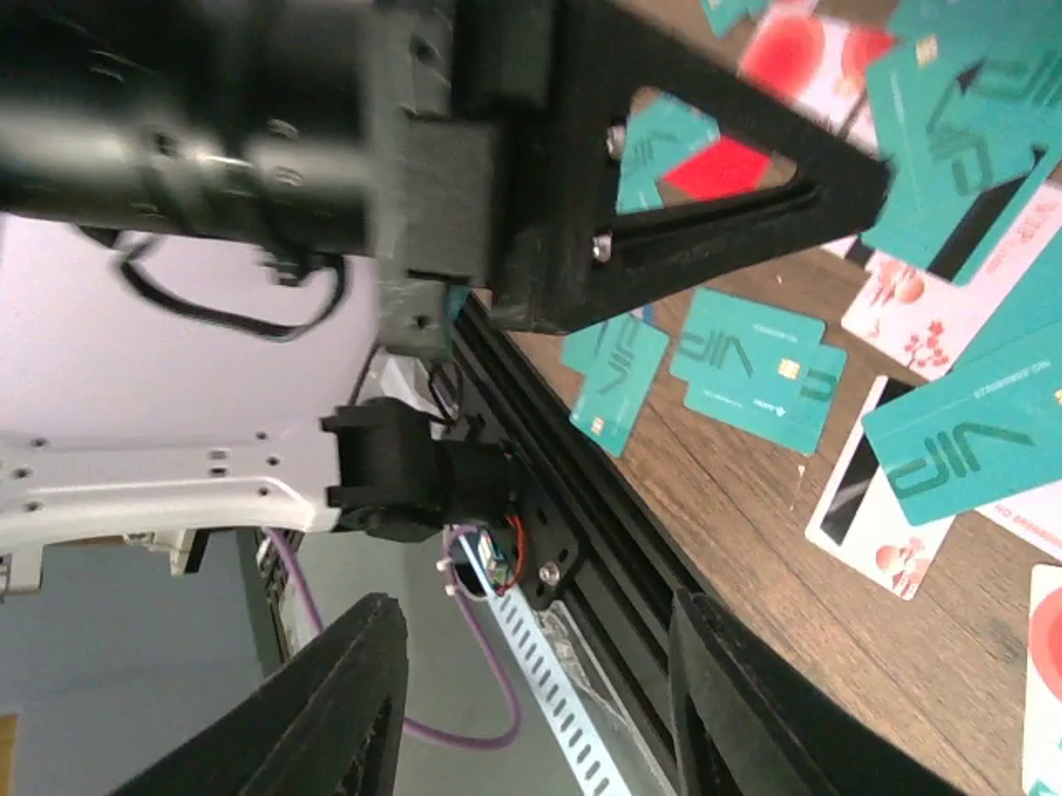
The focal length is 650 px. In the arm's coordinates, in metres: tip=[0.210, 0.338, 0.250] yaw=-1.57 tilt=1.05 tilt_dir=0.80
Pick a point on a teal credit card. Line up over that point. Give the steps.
Teal credit card: pixel (971, 440)
Going straight down, the gripper lands at: (1039, 571)
Error right in the image ~ -0.015 m
Error up in the image ~ 0.051 m
Image right, in the arm's axes = (cos(yaw), sin(yaw)) = (cos(-1.57), sin(-1.57)) = (0.001, -1.000)
Image up, in the arm's axes = (-sin(yaw), cos(yaw)) = (1.000, 0.001)
Move = error right * image right + error up * image up = -0.015 * (0.001, -1.000) + 0.051 * (1.000, 0.001) = (0.051, 0.015) m
Target = tip + move = (0.210, 0.338) + (0.051, 0.015) = (0.261, 0.353) m
Length of the move = sqrt(0.051**2 + 0.015**2) = 0.053 m
Lined up to begin with (within 0.02 m)? 0.053 >= 0.02, so no
